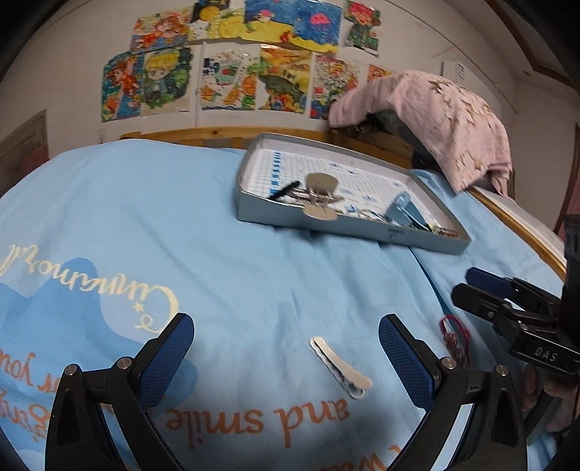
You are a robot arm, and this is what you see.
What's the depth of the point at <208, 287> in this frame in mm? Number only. 170
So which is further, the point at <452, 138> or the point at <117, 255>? point at <452, 138>
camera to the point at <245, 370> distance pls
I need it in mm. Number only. 127
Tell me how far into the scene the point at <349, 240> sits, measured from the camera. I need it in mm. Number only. 248
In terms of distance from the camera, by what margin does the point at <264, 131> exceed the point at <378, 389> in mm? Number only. 837
